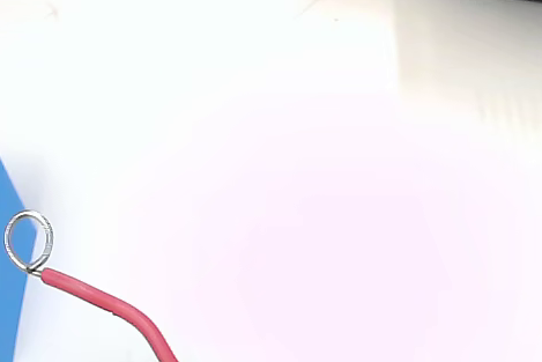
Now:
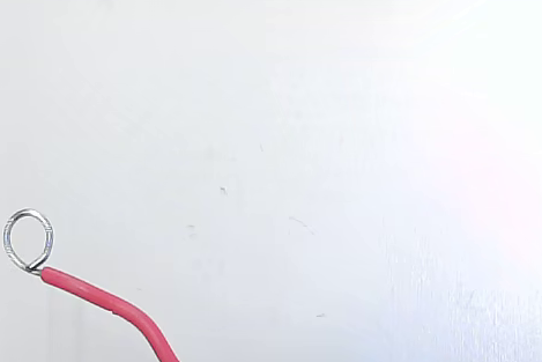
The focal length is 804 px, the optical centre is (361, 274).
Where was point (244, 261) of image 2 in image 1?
out of view
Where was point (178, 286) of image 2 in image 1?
out of view
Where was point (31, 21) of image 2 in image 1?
out of view
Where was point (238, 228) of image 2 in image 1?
out of view
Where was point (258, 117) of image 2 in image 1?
out of view
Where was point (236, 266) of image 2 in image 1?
out of view
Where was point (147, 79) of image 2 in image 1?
out of view
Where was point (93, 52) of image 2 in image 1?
out of view
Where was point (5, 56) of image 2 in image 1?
out of view
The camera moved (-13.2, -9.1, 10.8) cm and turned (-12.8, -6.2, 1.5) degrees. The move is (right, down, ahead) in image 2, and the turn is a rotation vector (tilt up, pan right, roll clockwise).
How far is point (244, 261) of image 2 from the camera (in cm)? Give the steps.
Match in image 1: out of view, so can't triangulate
Depth: about 15.4 cm
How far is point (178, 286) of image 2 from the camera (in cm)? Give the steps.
Match in image 1: out of view, so can't triangulate
Depth: about 15.3 cm
